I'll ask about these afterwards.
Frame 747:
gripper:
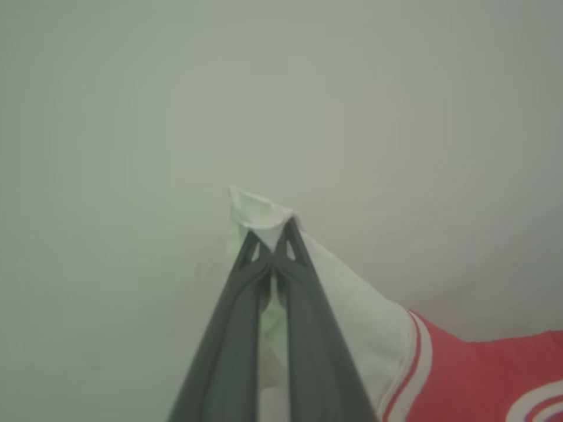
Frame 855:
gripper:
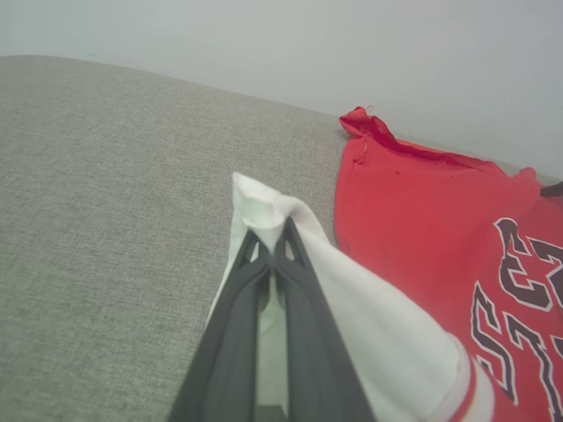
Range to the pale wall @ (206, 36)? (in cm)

roughly 49.1 cm

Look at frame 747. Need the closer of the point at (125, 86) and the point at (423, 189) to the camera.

the point at (125, 86)

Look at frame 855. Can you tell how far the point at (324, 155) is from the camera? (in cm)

roughly 28.5 cm

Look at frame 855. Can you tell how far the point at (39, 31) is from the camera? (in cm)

roughly 50.2 cm

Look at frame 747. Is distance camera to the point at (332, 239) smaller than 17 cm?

no

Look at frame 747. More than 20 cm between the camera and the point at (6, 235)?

yes

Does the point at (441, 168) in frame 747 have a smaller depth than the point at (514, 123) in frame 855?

yes

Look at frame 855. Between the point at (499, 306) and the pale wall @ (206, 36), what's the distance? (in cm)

roughly 55.5 cm

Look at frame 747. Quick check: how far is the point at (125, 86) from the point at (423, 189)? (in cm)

roughly 27.8 cm

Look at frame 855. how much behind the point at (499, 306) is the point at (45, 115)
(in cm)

roughly 5.0 cm

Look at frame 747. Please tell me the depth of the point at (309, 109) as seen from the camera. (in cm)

roughly 23.5 cm

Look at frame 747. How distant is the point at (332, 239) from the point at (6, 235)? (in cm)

roughly 28.5 cm

